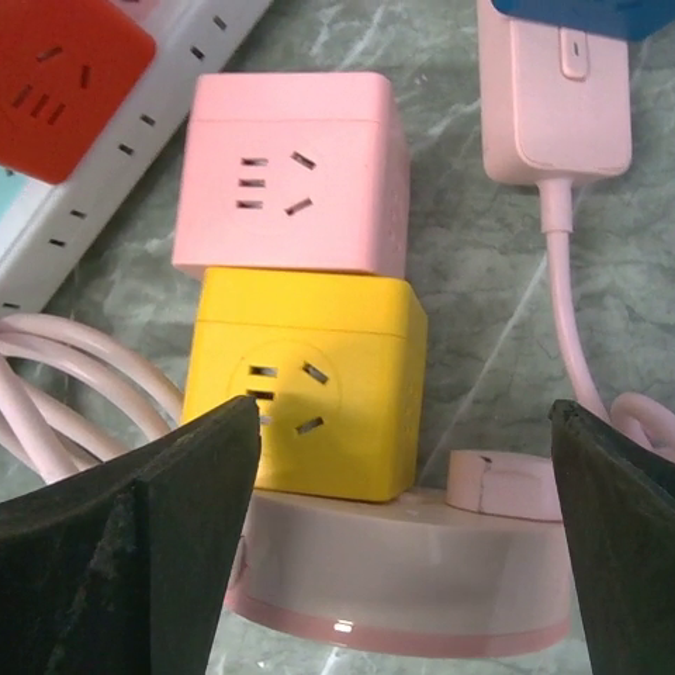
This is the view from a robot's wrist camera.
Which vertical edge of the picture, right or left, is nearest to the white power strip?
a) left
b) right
a
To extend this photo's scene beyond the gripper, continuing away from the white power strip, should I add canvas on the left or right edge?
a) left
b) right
b
